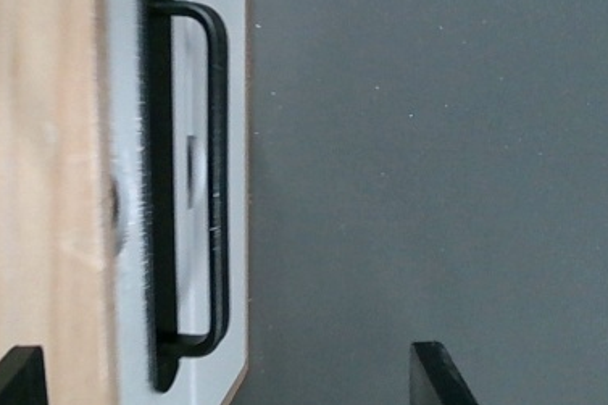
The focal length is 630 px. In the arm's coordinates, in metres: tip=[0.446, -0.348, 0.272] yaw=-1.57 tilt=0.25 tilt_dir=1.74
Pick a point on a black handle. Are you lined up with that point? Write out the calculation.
Black handle: pixel (218, 175)
Spot straight below the gripper: (353, 186)
Error right in the picture ≈ -0.041 m
Error up in the picture ≈ 0.036 m
Picture right, in the arm's axes = (cos(yaw), sin(yaw)) = (cos(-1.57), sin(-1.57)) = (0.001, -1.000)
Picture up, in the arm's axes = (-sin(yaw), cos(yaw)) = (1.000, 0.001)
Move = error right × picture right + error up × picture up = -0.041 × (0.001, -1.000) + 0.036 × (1.000, 0.001) = (0.036, 0.041) m
Target = tip + move = (0.446, -0.348) + (0.036, 0.041) = (0.482, -0.307) m
Distance to move = √(0.036² + 0.041²) = 0.055 m
Lined up (within 0.02 m)? 0.055 ≥ 0.02, so no
